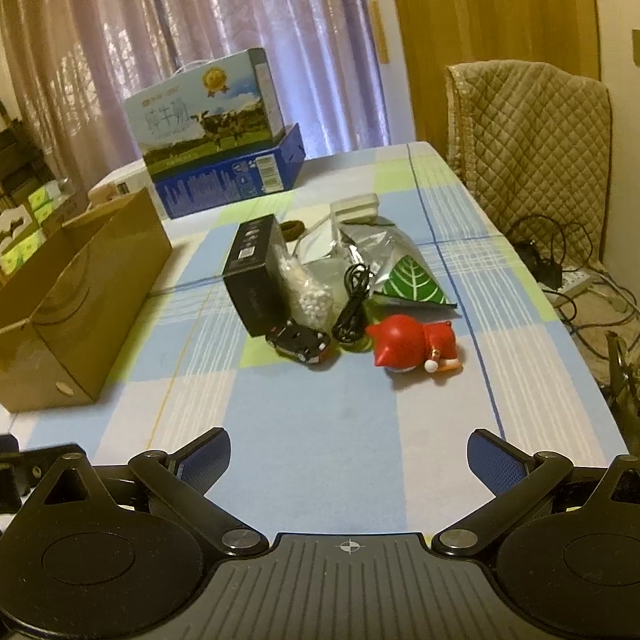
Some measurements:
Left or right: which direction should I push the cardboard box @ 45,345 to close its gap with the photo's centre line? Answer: right
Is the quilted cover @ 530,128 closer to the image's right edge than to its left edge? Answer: yes
